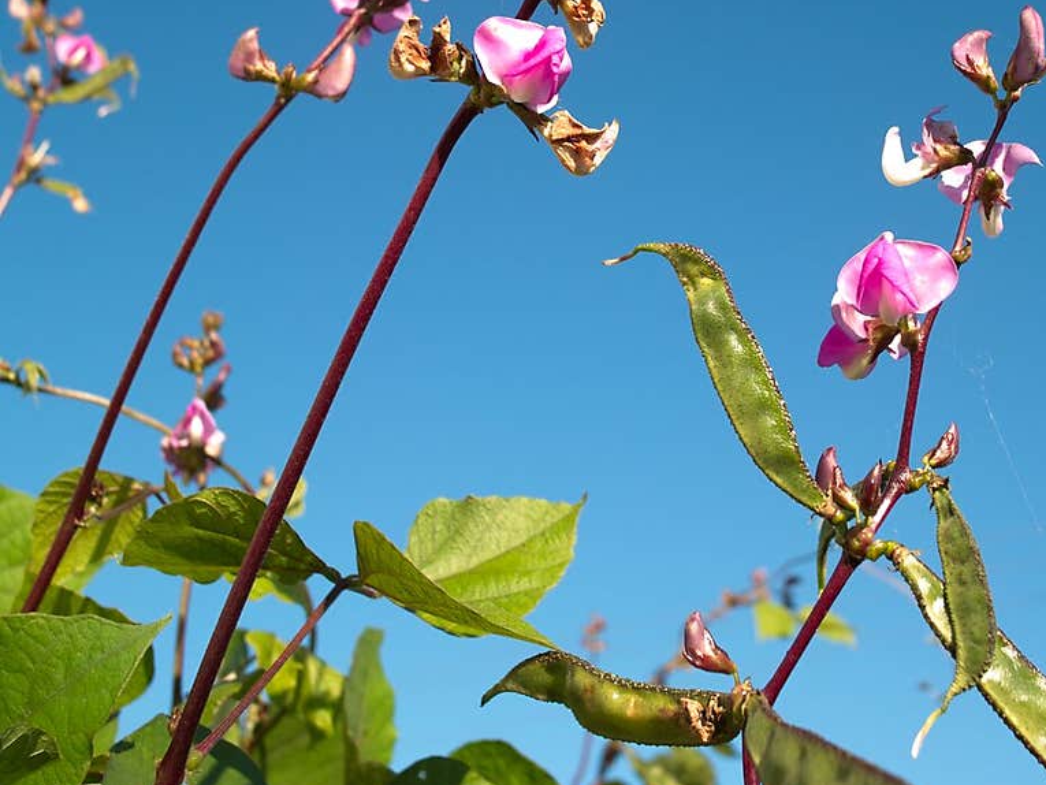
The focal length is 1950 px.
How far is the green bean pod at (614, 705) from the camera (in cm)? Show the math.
Edge pixels: (504, 676), (741, 731)
Actual span ~ 4.1 cm
Span in the image = sqrt((741 - 504)**2 + (731 - 676)**2) = 243 px
Distance = focal length * actual span / span in the image = 1950 * 4.1 / 243 = 32.9 cm
